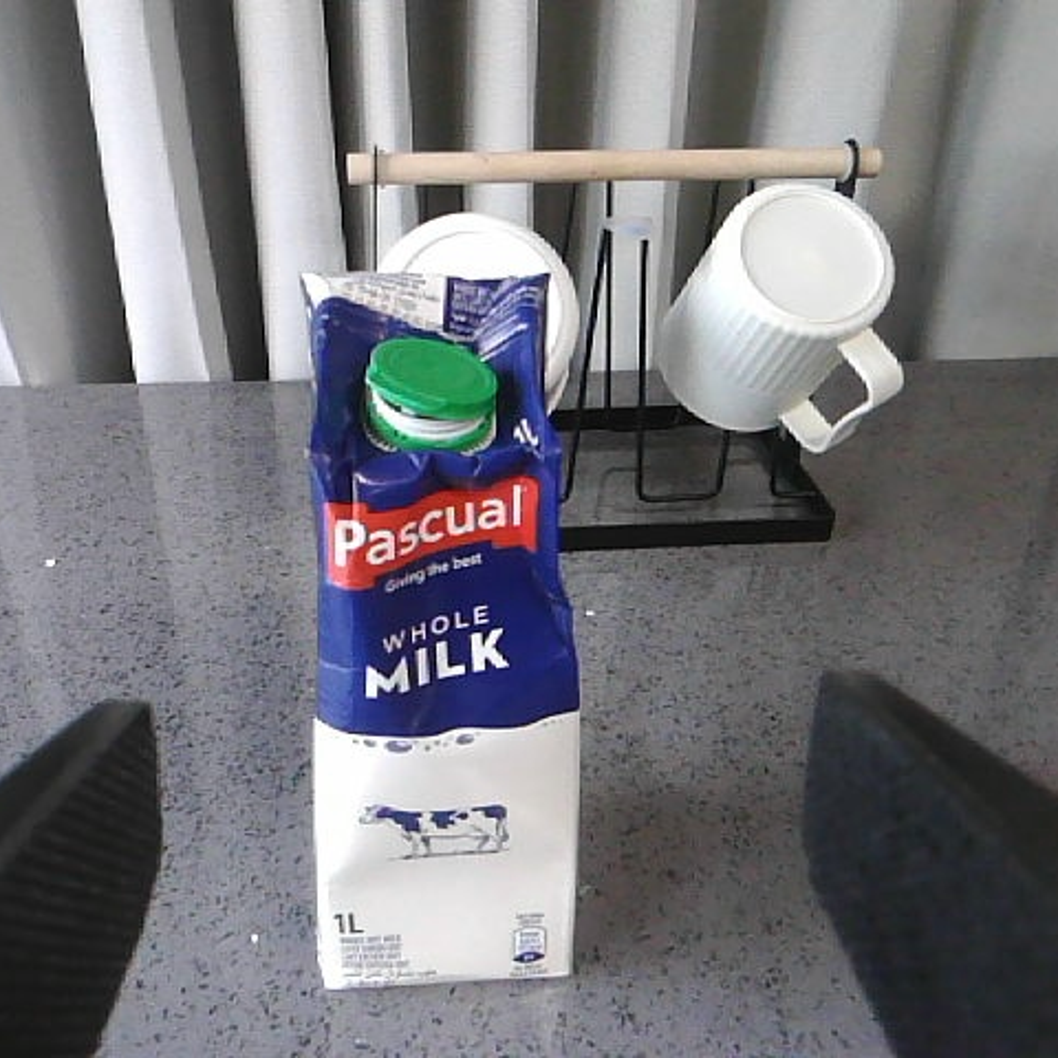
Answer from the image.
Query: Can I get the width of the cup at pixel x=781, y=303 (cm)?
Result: 9.8 cm
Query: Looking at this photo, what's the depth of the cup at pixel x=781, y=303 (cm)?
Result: 44.4 cm
